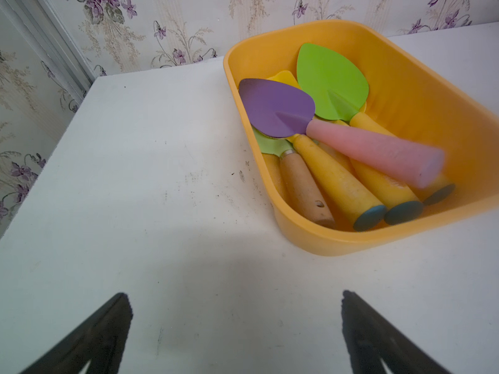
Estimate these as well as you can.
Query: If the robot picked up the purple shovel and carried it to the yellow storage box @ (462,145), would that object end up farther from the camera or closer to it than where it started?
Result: closer
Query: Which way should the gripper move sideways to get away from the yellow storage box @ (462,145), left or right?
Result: left
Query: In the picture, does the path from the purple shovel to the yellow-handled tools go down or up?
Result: down
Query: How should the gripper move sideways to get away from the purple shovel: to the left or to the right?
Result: left
